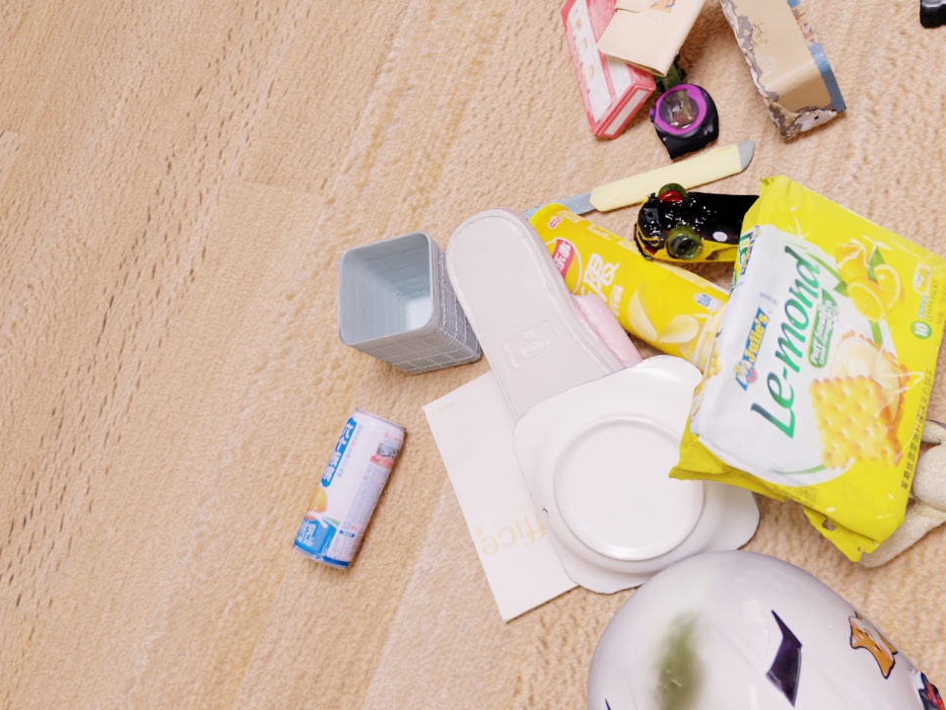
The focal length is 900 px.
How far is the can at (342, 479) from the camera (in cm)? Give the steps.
Opposite edges: (380, 417), (317, 561)
Physical size across the line of sight ≈ 13.9 cm
Size in the image = √((380 − 317)² + (561 − 417)²) = 157 px
Distance from the camera = focal length × physical size / size in the image = 900 × 13.9 / 157 = 79.7 cm
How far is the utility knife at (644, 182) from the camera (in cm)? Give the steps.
Opposite edges: (568, 209), (754, 149)
Physical size across the line of sight ≈ 17.5 cm
Size in the image = √((754 − 568)² + (209 − 149)²) = 195 px
Distance from the camera = focal length × physical size / size in the image = 900 × 17.5 / 195 = 80.8 cm
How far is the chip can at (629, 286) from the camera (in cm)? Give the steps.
Opposite edges: (530, 223), (720, 321)
Physical size across the line of sight ≈ 17.6 cm
Size in the image = √((720 − 530)² + (321 − 223)²) = 214 px
Distance from the camera = focal length × physical size / size in the image = 900 × 17.6 / 214 = 74.0 cm
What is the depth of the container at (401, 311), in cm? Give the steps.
Opposite edges: (339, 335), (475, 335)
Physical size across the line of sight ≈ 11.9 cm
Size in the image = 475 − 339 = 136 px
Distance from the camera = focal length × physical size / size in the image = 900 × 11.9 / 136 = 78.8 cm
